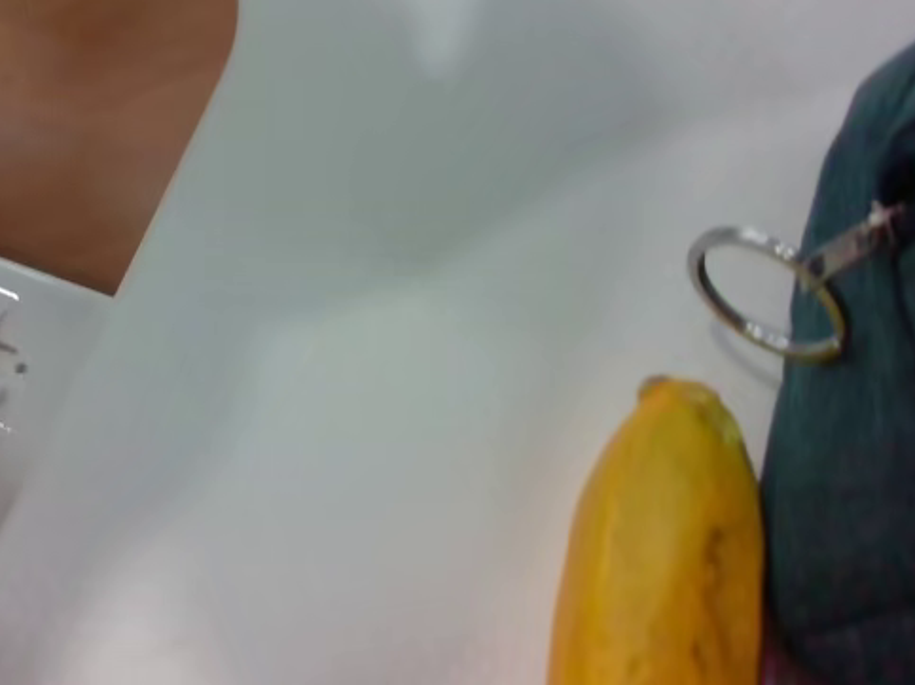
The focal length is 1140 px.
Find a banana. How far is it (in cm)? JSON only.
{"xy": [658, 578], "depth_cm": 22.4}
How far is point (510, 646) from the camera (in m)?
0.250
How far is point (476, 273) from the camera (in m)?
0.275
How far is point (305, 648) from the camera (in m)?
0.251
